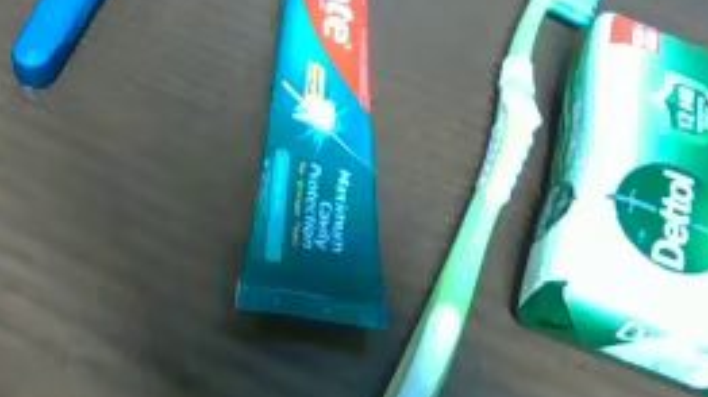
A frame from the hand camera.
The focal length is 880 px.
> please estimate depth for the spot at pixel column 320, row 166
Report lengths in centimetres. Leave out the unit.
20.4
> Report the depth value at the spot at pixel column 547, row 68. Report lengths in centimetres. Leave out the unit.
25.8
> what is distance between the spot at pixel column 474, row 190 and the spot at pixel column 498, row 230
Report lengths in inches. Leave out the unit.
0.5
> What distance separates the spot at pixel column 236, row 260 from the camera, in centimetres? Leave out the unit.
20.0
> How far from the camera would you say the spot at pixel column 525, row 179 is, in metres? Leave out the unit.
0.236
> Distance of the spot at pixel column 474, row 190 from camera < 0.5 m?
yep
